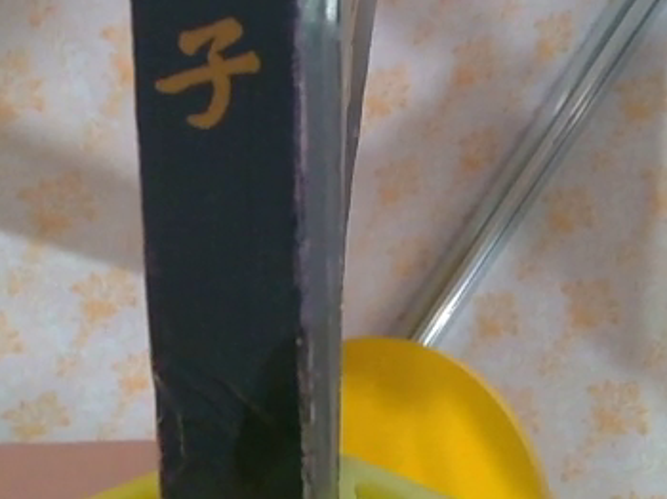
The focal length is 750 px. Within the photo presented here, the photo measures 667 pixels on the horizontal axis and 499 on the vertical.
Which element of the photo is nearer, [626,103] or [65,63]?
[65,63]

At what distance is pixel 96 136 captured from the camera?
1.638ft

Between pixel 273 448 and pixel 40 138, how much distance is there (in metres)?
0.472

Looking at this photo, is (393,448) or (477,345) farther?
(477,345)

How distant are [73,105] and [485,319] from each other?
46.5cm

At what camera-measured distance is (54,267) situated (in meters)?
0.534

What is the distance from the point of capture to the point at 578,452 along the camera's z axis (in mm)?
684

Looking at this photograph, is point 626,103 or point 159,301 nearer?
point 159,301

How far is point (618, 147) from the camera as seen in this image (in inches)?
28.37

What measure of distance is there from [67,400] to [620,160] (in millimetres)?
537

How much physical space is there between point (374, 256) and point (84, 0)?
1.226 ft

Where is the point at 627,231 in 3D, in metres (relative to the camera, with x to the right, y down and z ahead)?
(0.262, -0.017, 0.697)

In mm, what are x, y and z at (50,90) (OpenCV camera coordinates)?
(-183, -103, 465)

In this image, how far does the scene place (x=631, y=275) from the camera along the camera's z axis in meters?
0.687

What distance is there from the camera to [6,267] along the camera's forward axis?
51.1 cm

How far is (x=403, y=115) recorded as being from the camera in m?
0.651

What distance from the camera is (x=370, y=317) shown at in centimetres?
77.1
